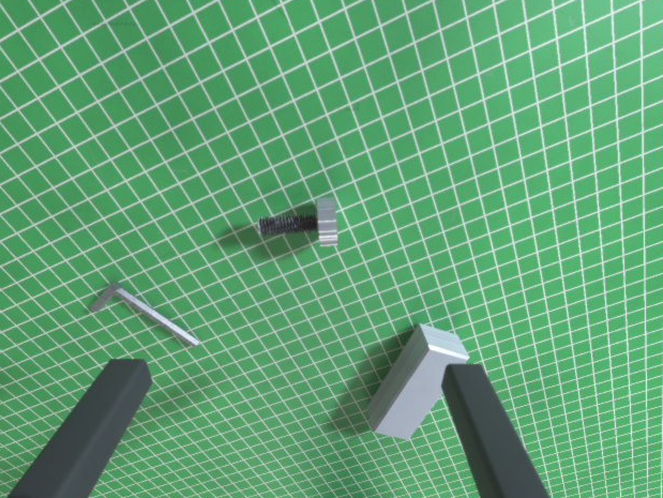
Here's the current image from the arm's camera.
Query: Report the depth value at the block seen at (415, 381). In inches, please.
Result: It's roughly 8 in from the lens.
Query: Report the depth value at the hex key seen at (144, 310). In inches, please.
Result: It's roughly 8 in from the lens.
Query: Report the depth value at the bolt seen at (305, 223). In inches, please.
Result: It's roughly 6 in from the lens.
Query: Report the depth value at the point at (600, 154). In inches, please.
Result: It's roughly 7 in from the lens.
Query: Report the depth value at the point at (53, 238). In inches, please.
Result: It's roughly 7 in from the lens.
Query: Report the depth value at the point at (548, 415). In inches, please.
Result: It's roughly 10 in from the lens.
